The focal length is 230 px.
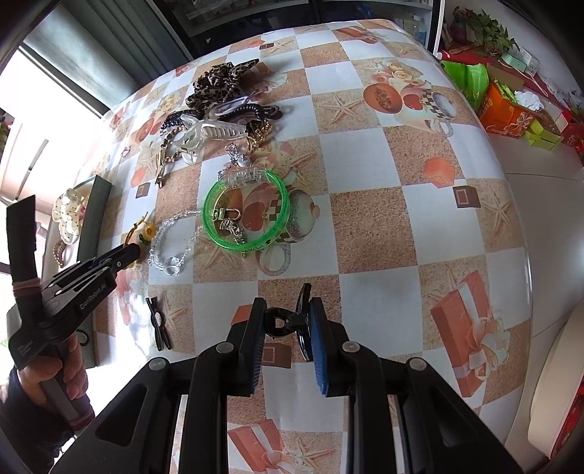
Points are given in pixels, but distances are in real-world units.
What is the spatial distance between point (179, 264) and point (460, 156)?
0.943ft

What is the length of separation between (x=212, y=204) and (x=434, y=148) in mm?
211

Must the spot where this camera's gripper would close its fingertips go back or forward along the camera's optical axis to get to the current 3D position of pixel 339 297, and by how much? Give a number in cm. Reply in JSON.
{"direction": "forward", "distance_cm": 3.2}

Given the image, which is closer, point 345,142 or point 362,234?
point 362,234

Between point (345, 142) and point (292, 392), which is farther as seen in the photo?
point (345, 142)

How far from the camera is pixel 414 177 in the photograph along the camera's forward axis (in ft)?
0.530

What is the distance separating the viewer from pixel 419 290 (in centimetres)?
14.5

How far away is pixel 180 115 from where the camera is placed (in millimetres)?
248

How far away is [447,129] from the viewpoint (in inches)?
6.13

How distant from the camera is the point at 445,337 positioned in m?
0.130

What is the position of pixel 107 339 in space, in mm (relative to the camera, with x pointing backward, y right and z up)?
(-209, -237, -120)

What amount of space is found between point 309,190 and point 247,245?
0.227 ft

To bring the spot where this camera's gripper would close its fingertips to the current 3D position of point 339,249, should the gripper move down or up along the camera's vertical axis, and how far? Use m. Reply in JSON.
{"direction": "up", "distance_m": 0.036}

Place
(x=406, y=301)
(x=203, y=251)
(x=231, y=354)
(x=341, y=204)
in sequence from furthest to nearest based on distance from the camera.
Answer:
1. (x=203, y=251)
2. (x=341, y=204)
3. (x=406, y=301)
4. (x=231, y=354)

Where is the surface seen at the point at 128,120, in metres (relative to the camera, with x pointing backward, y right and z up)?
(-0.315, -0.317, 0.258)

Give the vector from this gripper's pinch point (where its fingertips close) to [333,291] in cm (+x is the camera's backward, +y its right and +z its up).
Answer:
(-3.4, 3.4, 0.4)

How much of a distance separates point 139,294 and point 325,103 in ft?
0.953

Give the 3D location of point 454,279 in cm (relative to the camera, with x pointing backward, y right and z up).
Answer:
(-13.6, 13.0, -2.4)

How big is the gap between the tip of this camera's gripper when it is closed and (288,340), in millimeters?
48

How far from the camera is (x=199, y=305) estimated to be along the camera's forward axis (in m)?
0.186

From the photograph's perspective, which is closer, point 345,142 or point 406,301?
point 406,301

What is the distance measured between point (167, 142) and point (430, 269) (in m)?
0.329

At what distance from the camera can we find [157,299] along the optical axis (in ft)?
0.655

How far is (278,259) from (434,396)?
0.146m

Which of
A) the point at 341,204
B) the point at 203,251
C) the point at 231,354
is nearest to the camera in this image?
the point at 231,354

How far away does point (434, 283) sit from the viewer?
0.466 feet

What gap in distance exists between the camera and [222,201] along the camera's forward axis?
20.2 cm
